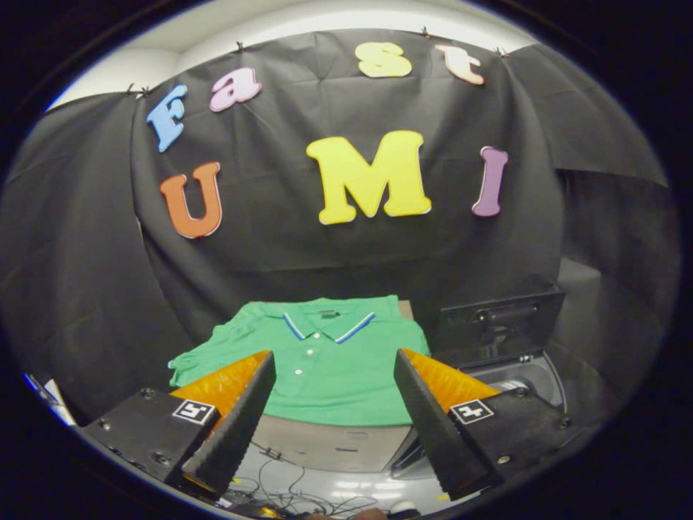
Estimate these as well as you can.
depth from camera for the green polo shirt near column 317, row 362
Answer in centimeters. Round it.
I'd say 29 centimeters.
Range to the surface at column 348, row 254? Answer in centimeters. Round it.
Approximately 76 centimeters.
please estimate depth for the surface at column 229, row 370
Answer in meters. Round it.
I'd say 0.10 meters.
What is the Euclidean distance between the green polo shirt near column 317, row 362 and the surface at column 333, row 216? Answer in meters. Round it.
Estimated: 0.53 meters.
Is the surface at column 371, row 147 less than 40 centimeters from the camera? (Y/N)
N
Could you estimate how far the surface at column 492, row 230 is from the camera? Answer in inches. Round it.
27 inches.
